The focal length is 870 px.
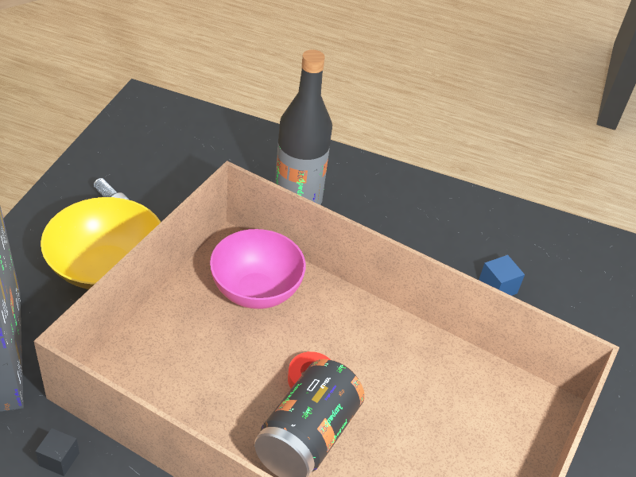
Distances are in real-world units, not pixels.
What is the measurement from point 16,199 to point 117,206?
1404 mm

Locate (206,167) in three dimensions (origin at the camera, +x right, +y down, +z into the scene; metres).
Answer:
(-0.185, -0.118, 1.441)

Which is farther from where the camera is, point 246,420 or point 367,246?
point 367,246

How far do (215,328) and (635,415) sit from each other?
1.920ft

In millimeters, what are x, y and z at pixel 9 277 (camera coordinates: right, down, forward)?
(-392, 49, 1105)

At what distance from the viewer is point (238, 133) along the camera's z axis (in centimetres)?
151.1

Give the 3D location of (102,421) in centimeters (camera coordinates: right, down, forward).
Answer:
(-26.4, 22.4, 106.2)

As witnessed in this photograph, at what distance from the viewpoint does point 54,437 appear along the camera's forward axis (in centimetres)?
103.3

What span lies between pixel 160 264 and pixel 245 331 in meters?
0.151

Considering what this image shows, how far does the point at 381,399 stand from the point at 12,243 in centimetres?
58.8

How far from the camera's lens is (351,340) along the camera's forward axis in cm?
121.6

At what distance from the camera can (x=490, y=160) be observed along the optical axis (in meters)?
2.912

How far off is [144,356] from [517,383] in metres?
0.509

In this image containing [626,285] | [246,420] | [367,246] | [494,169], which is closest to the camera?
[246,420]

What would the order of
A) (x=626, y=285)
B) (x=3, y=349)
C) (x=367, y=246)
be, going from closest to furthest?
1. (x=3, y=349)
2. (x=367, y=246)
3. (x=626, y=285)

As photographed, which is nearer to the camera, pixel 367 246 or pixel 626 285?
pixel 367 246

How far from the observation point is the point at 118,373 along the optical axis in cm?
114.2

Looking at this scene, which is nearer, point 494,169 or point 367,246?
point 367,246

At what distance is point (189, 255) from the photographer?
1.289m

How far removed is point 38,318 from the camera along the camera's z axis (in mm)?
1194

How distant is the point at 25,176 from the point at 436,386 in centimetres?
184.1

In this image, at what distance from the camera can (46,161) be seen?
2.695 meters

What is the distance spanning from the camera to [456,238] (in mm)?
1383
